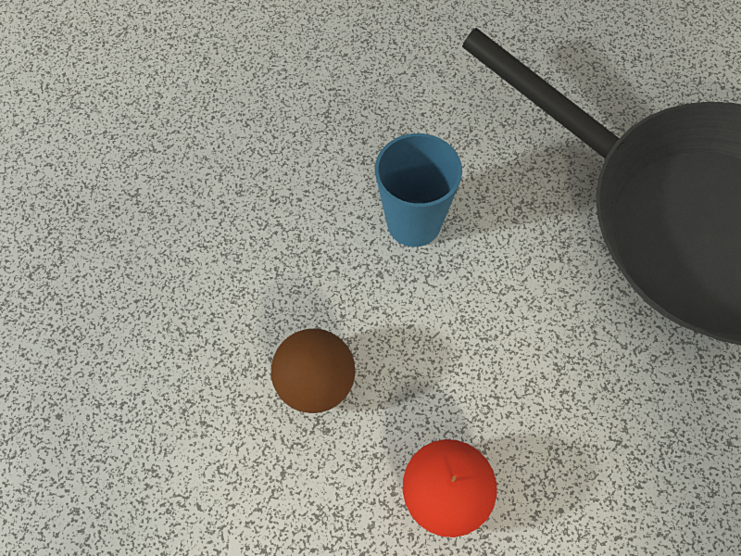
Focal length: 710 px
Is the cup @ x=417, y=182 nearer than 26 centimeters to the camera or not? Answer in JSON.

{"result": false}

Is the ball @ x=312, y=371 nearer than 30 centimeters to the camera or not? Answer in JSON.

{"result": false}

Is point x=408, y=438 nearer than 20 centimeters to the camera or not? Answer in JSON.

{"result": false}

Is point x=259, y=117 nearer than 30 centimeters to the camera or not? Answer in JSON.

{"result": false}

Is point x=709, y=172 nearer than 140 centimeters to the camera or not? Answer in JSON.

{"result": true}

